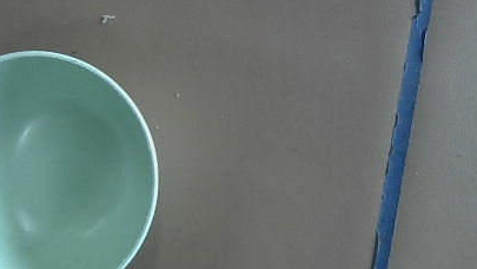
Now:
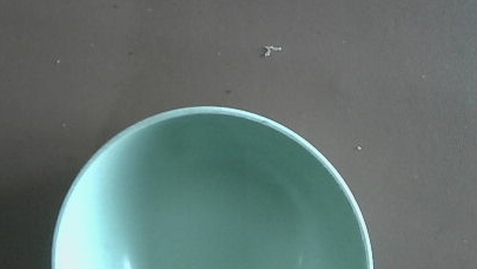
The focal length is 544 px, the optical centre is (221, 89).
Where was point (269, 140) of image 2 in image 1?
[85, 81]
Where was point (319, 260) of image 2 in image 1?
[136, 180]
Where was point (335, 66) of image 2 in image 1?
[157, 30]
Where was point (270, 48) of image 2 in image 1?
[106, 17]
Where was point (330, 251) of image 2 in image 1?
[140, 171]
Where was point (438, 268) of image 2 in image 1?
[242, 190]
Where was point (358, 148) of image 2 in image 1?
[177, 95]
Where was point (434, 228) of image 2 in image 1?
[237, 158]
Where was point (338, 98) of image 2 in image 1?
[160, 56]
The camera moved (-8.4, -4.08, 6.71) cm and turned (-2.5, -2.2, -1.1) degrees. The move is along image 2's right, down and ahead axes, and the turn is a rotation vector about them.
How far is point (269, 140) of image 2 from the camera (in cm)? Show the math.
Match in image 1: (85, 81)
Lens distortion: small
With the camera's turn undone = (85, 81) rotated by (2.5, 2.2, 1.1) degrees = (107, 55)
Shift in x = 107 − 269 = -162 px
Pixels from centre = 107 − 221 = -114 px
Depth = (focal length × move right − pixels from centre × move ahead) ÷ shift = (544 × (-8.4) − (-114) × 6.71) ÷ (-162) = (-4569.6 − (-764.94)) ÷ (-162) = -3804.66 ÷ (-162) = 23.5 cm
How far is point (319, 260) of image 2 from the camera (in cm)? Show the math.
Match in image 1: (136, 180)
Lens distortion: small
With the camera's turn undone = (136, 180) rotated by (2.5, 2.2, 1.1) degrees = (156, 154)
Shift in x = 156 − 319 = -163 px
Pixels from centre = 156 − 221 = -65 px
Depth = (focal length × move right − pixels from centre × move ahead) ÷ shift = (544 × (-8.4) − (-65) × 6.71) ÷ (-163) = (-4569.6 − (-436.15)) ÷ (-163) = -4133.45 ÷ (-163) = 25.4 cm
